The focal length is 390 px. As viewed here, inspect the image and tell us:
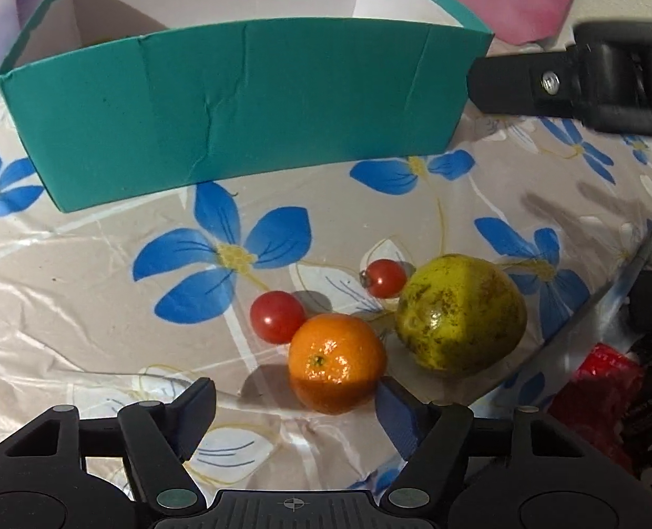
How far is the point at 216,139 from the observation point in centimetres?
21.0

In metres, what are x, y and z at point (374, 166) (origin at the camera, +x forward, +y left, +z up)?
(0.267, -0.034, 0.068)

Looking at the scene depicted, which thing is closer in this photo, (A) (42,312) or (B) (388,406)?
(B) (388,406)

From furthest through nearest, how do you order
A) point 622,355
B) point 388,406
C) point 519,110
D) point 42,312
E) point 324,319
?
point 622,355 → point 42,312 → point 324,319 → point 388,406 → point 519,110

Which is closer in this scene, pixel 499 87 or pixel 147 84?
pixel 499 87

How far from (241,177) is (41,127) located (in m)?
0.128

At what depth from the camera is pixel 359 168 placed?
264 millimetres

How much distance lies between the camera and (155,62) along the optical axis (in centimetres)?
15.3

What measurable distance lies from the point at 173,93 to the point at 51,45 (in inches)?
5.50

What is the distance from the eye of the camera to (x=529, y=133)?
339 mm

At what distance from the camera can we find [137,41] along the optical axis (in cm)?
14.0

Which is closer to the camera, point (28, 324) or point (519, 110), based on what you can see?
point (519, 110)

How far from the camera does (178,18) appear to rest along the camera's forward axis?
302 mm

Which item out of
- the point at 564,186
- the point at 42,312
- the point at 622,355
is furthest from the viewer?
the point at 622,355

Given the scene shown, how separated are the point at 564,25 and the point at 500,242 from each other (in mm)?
476

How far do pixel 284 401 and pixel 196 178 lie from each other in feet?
0.469

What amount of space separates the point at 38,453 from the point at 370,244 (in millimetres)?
198

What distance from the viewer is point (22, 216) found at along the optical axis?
20.4 centimetres

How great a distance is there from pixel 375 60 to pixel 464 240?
12.4 centimetres

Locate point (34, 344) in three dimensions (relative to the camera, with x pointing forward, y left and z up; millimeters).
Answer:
(164, 154, -40)

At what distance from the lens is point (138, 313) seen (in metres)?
0.185

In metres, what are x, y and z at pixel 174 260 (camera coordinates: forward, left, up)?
(0.205, 0.082, 0.003)

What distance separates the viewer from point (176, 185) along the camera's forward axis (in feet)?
0.753
